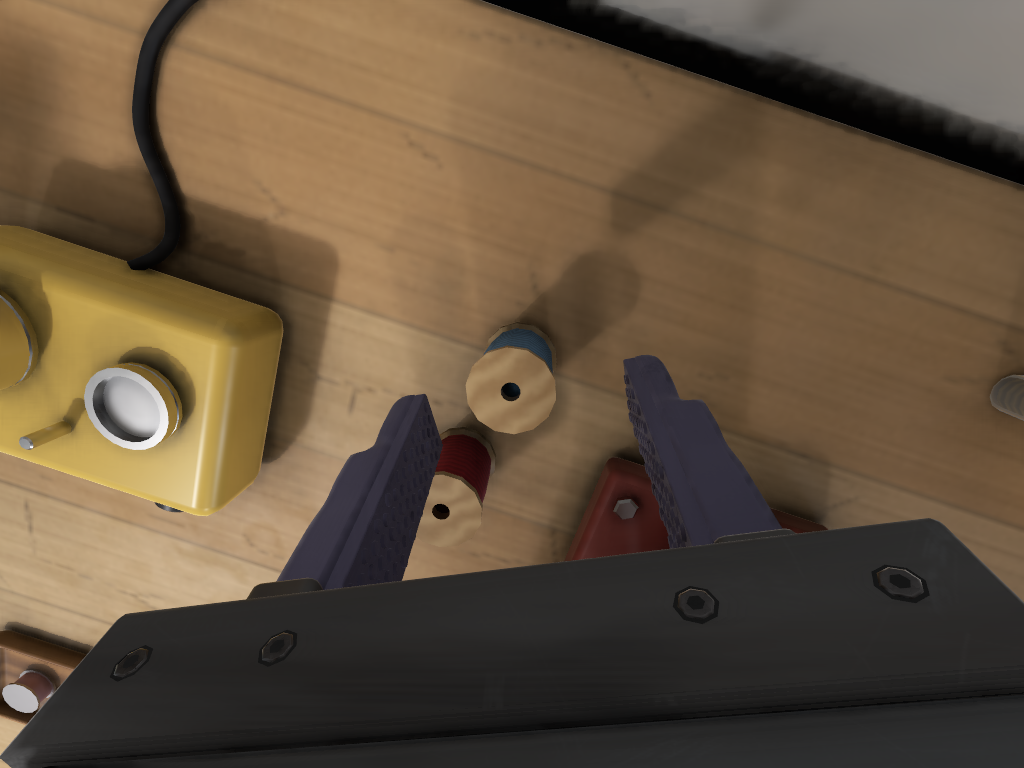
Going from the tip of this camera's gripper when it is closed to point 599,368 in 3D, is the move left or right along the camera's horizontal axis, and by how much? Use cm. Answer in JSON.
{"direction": "right", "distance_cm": 3.8}

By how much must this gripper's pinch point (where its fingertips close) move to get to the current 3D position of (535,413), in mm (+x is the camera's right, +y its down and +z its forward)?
(4, 5, 45)

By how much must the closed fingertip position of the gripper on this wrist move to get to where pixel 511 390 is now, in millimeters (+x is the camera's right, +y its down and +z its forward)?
(-5, -4, 48)

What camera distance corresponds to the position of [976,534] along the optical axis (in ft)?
0.826

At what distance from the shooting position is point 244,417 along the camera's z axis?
0.229m

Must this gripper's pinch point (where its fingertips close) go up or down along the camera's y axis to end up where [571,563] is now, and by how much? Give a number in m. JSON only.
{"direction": "down", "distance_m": 0.017}

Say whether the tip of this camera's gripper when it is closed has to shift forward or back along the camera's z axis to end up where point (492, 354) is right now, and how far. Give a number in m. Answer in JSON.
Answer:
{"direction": "forward", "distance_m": 0.039}

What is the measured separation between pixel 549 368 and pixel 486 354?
2.5cm

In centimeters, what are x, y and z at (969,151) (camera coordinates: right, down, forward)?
(22.5, -11.4, 24.4)

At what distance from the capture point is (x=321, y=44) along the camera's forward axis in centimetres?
21.1

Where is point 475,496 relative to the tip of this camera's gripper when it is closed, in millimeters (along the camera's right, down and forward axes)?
(-20, 41, 58)

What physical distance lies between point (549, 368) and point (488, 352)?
0.025 meters

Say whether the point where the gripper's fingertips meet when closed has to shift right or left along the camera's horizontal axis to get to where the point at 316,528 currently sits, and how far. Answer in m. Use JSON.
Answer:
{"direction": "left", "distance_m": 0.045}

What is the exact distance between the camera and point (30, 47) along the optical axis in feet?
0.726

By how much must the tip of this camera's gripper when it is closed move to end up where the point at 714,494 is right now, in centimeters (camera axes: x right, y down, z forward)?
(3.0, 1.3, -6.6)

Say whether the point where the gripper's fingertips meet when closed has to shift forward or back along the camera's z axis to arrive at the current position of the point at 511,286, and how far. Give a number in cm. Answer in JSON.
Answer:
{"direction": "forward", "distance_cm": 8.2}

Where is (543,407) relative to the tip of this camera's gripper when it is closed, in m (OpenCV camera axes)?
(0.007, 0.003, 0.044)

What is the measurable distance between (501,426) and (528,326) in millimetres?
58

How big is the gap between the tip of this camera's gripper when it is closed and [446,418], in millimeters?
113

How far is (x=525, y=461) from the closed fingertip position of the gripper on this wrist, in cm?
11.4
